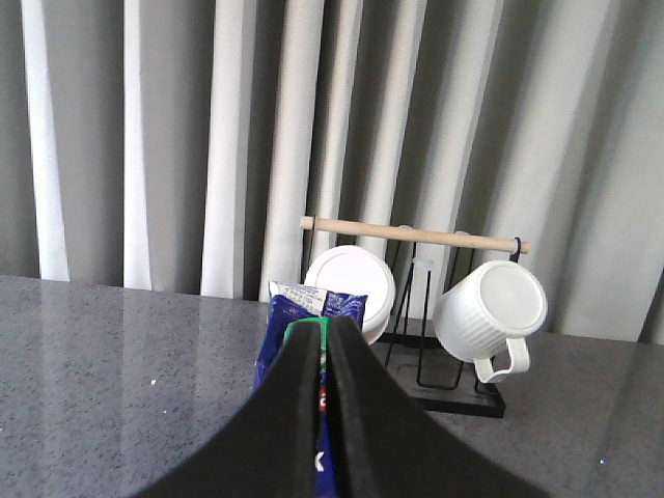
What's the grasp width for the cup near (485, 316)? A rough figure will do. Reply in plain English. The estimated width of the cup near (485, 316) is 12 centimetres.
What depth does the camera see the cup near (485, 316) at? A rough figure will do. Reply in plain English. From the lens, the cup near (485, 316) is about 47 centimetres away.
